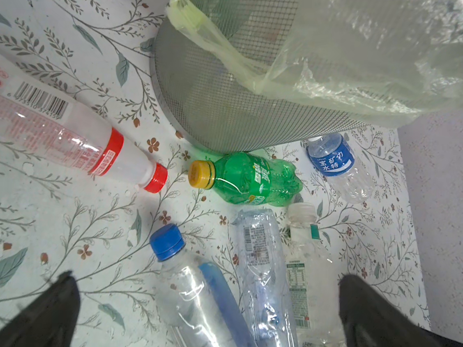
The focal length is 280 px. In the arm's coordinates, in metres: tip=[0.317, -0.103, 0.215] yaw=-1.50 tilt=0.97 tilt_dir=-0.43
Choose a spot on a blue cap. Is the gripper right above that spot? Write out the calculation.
Blue cap: pixel (166, 239)
Spot straight below the gripper: (88, 257)
Error right in the picture ≈ 0.058 m
Error up in the picture ≈ 0.014 m
Picture right, in the arm's axes = (cos(yaw), sin(yaw)) = (cos(-1.50), sin(-1.50)) = (0.071, -0.997)
Picture up, in the arm's axes = (-sin(yaw), cos(yaw)) = (0.997, 0.071)
Move = error right · picture right + error up · picture up = 0.058 · (0.071, -0.997) + 0.014 · (0.997, 0.071) = (0.018, -0.057) m
Goal = tip + move = (0.317, -0.103) + (0.018, -0.057) = (0.335, -0.160) m
Distance to move = √(0.018² + (-0.057)²) = 0.060 m
Lined up (within 0.02 m)? 0.060 ≥ 0.02, so no
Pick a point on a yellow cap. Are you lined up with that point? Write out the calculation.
Yellow cap: pixel (201, 169)
Spot straight below the gripper: (88, 257)
Error right in the picture ≈ 0.097 m
Error up in the picture ≈ 0.082 m
Picture right, in the arm's axes = (cos(yaw), sin(yaw)) = (cos(-1.50), sin(-1.50)) = (0.071, -0.997)
Picture up, in the arm's axes = (-sin(yaw), cos(yaw)) = (0.997, 0.071)
Move = error right · picture right + error up · picture up = 0.097 · (0.071, -0.997) + 0.082 · (0.997, 0.071) = (0.089, -0.091) m
Goal = tip + move = (0.317, -0.103) + (0.089, -0.091) = (0.406, -0.194) m
Distance to move = √(0.089² + (-0.091)²) = 0.127 m
Lined up (within 0.02 m)? 0.127 ≥ 0.02, so no
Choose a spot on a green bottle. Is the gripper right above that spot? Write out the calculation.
Green bottle: pixel (250, 179)
Spot straight below the gripper: (88, 257)
Error right in the picture ≈ 0.157 m
Error up in the picture ≈ 0.076 m
Picture right, in the arm's axes = (cos(yaw), sin(yaw)) = (cos(-1.50), sin(-1.50)) = (0.071, -0.997)
Picture up, in the arm's axes = (-sin(yaw), cos(yaw)) = (0.997, 0.071)
Move = error right · picture right + error up · picture up = 0.157 · (0.071, -0.997) + 0.076 · (0.997, 0.071) = (0.087, -0.151) m
Goal = tip + move = (0.317, -0.103) + (0.087, -0.151) = (0.404, -0.254) m
Distance to move = √(0.087² + (-0.151)²) = 0.174 m
Lined up (within 0.02 m)? 0.174 ≥ 0.02, so no
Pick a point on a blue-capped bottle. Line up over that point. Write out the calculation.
Blue-capped bottle: pixel (330, 153)
Spot straight below the gripper: (88, 257)
Error right in the picture ≈ 0.340 m
Error up in the picture ≈ 0.136 m
Picture right, in the arm's axes = (cos(yaw), sin(yaw)) = (cos(-1.50), sin(-1.50)) = (0.071, -0.997)
Picture up, in the arm's axes = (-sin(yaw), cos(yaw)) = (0.997, 0.071)
Move = error right · picture right + error up · picture up = 0.340 · (0.071, -0.997) + 0.136 · (0.997, 0.071) = (0.160, -0.329) m
Goal = tip + move = (0.317, -0.103) + (0.160, -0.329) = (0.477, -0.432) m
Distance to move = √(0.160² + (-0.329)²) = 0.366 m
Lined up to begin with (within 0.02 m)? 0.366 ≥ 0.02, so no
